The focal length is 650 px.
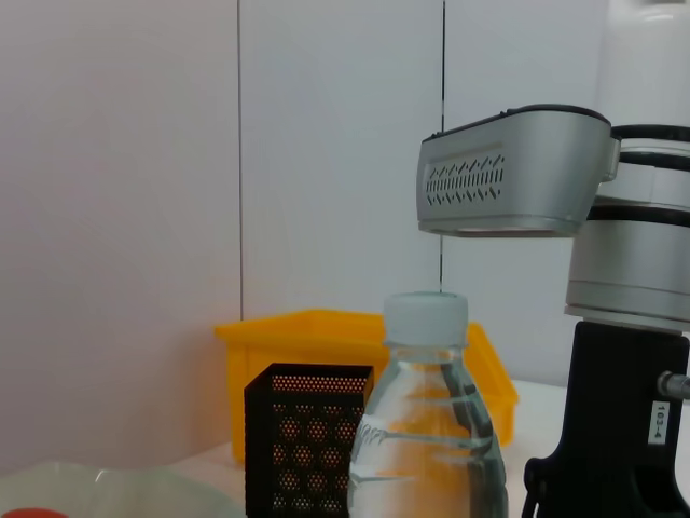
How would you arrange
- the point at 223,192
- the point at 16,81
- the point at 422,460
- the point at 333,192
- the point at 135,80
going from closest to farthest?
the point at 422,460 < the point at 16,81 < the point at 135,80 < the point at 223,192 < the point at 333,192

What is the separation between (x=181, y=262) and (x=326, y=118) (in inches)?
10.34

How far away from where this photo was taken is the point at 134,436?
52.9cm

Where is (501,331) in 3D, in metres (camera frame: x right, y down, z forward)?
(0.224, 0.096, 0.899)

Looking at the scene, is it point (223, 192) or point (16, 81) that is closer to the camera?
point (16, 81)

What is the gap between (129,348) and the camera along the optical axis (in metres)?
0.52

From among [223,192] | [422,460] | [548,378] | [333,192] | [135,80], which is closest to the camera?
[422,460]

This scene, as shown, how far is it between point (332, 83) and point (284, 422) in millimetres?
464

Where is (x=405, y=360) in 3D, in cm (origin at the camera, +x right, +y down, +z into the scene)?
(2.5, 3.7, 24.1)

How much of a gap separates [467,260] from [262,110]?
0.40 meters

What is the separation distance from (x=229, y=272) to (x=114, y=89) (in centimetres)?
19.0

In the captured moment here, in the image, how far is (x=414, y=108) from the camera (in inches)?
35.13

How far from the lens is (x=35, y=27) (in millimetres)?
449

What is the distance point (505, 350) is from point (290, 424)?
57.5cm

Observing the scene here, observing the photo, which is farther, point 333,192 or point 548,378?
point 548,378

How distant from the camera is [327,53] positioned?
73.3cm

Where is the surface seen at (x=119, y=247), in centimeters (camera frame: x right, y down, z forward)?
(-16.9, -1.1, 51.1)

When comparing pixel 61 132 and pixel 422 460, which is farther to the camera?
pixel 61 132

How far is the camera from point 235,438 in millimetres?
557

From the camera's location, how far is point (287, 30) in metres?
0.68

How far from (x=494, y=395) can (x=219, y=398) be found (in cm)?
24.6

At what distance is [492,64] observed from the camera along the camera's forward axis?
2.932ft

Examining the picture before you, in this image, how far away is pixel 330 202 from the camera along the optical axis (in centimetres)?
74.2
